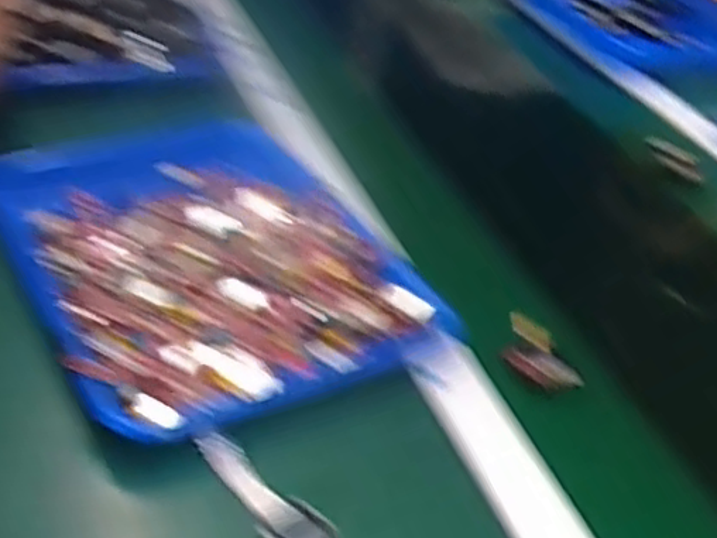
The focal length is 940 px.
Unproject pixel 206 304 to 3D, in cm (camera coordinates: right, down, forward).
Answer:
(-10.4, 2.4, 64.7)

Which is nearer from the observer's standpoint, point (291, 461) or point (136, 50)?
point (291, 461)

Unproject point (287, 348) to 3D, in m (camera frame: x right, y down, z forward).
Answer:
(-0.047, 0.052, 0.623)

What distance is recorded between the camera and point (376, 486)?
0.53 meters

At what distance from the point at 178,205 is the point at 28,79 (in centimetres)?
27.4

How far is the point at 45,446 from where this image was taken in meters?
0.55

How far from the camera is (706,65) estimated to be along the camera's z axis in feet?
3.92

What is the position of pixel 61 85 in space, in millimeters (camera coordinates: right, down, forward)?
(-279, -172, 887)

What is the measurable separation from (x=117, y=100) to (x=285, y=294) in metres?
0.33

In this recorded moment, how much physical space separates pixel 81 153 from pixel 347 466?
429 mm

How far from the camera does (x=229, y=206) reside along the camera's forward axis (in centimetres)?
72.0

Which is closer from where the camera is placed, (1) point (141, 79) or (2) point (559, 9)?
(1) point (141, 79)

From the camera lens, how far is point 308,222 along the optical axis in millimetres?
723

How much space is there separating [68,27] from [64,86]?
9.3 centimetres

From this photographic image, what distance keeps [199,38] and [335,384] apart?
55.4 centimetres

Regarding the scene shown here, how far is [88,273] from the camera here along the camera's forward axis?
65.0 cm

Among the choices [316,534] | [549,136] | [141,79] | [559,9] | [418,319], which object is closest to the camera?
[316,534]

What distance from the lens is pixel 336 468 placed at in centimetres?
54.3

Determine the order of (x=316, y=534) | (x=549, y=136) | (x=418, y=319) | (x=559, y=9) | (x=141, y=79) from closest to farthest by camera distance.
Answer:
(x=316, y=534) < (x=418, y=319) < (x=141, y=79) < (x=559, y=9) < (x=549, y=136)

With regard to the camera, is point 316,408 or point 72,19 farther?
point 72,19

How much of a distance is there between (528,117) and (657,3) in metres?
0.26

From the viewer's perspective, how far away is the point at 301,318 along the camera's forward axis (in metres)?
0.64

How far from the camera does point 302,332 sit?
25.01 inches
